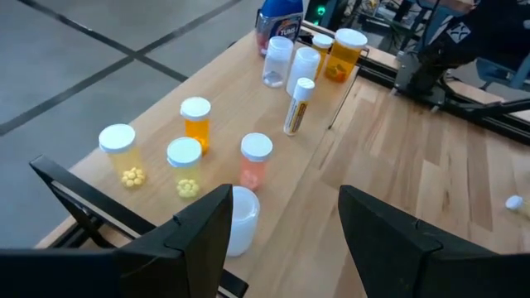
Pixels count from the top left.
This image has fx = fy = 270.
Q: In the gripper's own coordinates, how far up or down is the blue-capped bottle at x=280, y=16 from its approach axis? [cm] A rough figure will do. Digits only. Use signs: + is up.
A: 11
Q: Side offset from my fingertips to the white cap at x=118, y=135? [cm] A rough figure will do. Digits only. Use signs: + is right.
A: -13
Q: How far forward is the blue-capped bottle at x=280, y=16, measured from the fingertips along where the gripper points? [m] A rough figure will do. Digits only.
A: 0.32
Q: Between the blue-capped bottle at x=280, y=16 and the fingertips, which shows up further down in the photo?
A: the fingertips
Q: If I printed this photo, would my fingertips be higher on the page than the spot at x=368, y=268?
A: yes
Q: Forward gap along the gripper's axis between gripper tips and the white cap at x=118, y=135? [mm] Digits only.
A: 104
